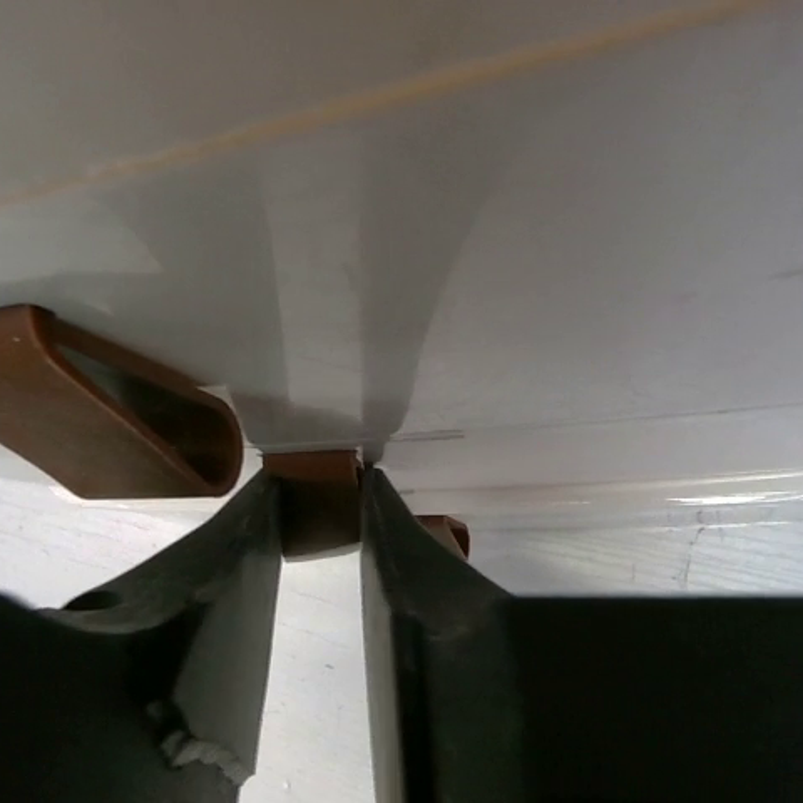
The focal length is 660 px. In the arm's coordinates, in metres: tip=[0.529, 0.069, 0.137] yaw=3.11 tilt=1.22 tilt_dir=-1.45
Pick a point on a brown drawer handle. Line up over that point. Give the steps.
Brown drawer handle: at (315, 482)
Spot straight below the gripper: (322, 484)
Offset right in the image ~ -0.001 m
Offset up in the image ~ 0.000 m
Image right, in the arm's axes = (cos(yaw), sin(yaw)) = (cos(3.11), sin(3.11)) = (-1.000, 0.032)
Image up, in the arm's axes = (-sin(yaw), cos(yaw)) = (-0.032, -1.000)
Move = offset right * image right + offset up * image up = -0.001 * (-1.000, 0.032) + 0.000 * (-0.032, -1.000) = (0.001, 0.000) m
Goal = tip + move = (0.529, 0.069) + (0.001, 0.000) = (0.530, 0.069) m
Distance to move = sqrt(0.001**2 + 0.000**2) = 0.001 m
Lined up already (within 0.02 m)? 0.001 < 0.02, so yes
